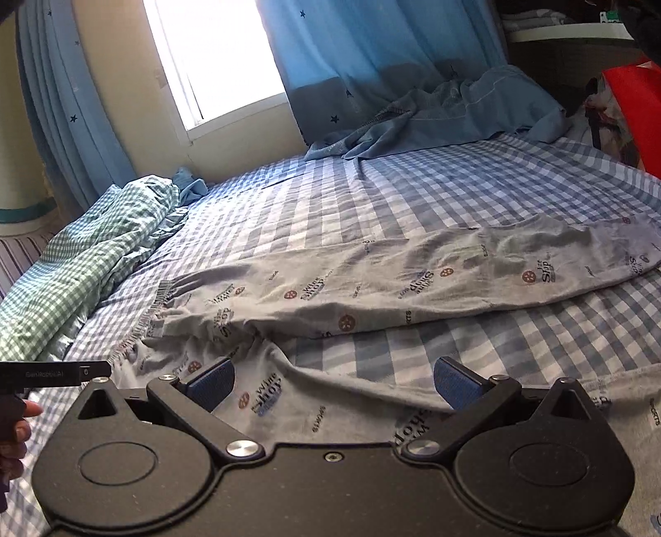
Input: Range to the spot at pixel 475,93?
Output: Roughly 87.3cm
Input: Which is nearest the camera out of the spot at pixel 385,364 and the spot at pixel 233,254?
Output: The spot at pixel 385,364
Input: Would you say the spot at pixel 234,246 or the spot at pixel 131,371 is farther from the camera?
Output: The spot at pixel 234,246
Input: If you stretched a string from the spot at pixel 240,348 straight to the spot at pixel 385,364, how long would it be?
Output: Roughly 15.5cm
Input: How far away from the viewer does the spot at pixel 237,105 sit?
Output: Roughly 113.2cm
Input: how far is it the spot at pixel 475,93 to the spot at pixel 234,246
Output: Roughly 97.9cm
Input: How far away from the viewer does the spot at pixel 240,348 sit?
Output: Roughly 31.7cm
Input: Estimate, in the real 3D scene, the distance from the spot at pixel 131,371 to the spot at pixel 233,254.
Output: Roughly 29.2cm
